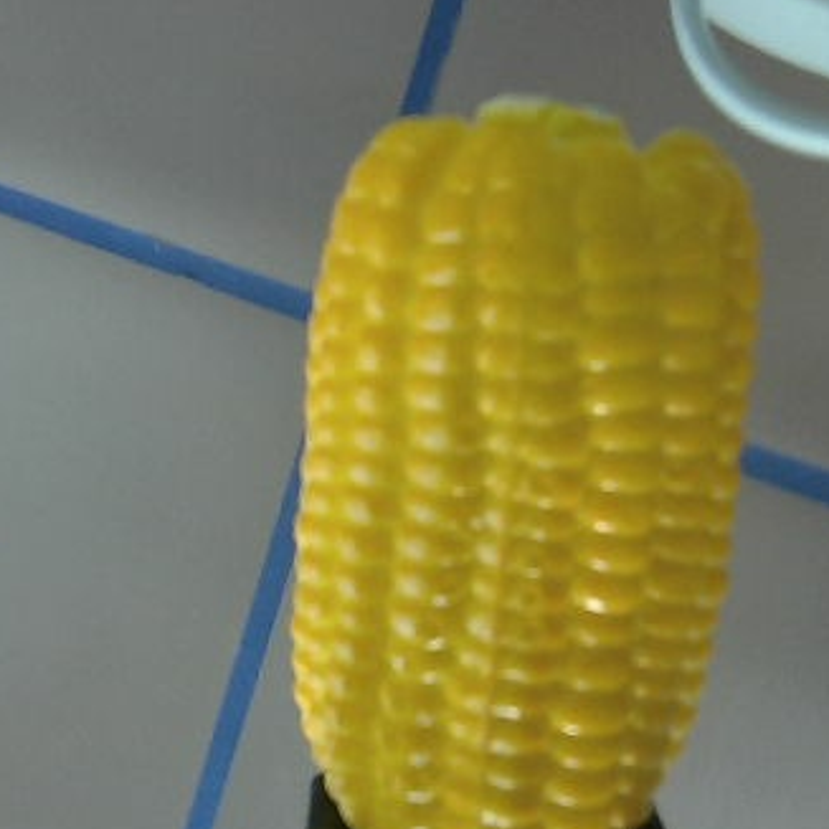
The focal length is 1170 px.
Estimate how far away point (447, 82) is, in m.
0.348
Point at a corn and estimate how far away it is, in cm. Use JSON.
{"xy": [536, 305], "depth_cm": 12.8}
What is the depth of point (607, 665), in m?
0.132
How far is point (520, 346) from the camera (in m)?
0.128
